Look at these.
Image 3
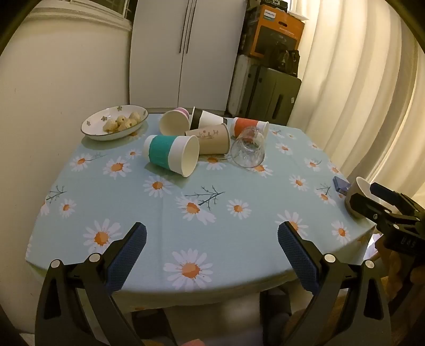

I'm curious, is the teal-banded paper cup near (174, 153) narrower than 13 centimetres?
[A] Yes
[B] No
A
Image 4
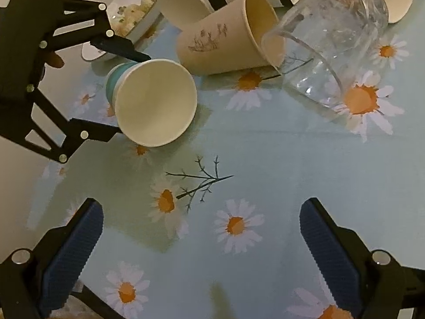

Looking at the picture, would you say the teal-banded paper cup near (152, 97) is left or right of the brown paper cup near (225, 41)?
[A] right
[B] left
B
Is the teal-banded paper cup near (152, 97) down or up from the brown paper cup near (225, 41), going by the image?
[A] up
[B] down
B
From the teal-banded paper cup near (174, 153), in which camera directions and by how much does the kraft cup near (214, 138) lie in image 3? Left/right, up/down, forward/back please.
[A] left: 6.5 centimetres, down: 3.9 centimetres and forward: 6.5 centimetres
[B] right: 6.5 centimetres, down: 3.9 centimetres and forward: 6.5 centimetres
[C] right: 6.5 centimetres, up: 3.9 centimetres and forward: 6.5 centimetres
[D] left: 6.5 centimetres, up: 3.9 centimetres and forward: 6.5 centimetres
C
